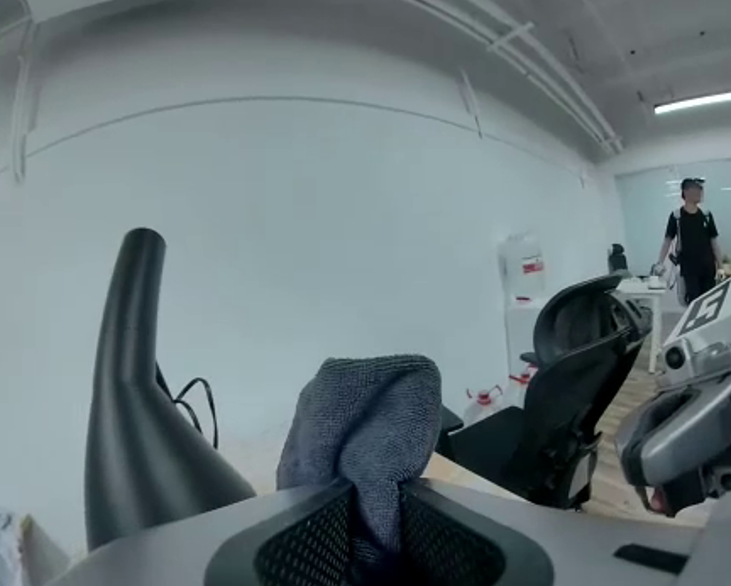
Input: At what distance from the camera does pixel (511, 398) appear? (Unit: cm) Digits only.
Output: 113.8
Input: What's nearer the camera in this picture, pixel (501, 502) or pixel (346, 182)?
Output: pixel (501, 502)
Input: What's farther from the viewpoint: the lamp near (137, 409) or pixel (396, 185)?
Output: pixel (396, 185)
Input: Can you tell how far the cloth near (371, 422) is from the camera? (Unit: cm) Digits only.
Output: 9.4
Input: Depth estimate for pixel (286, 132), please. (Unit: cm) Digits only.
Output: 108.6
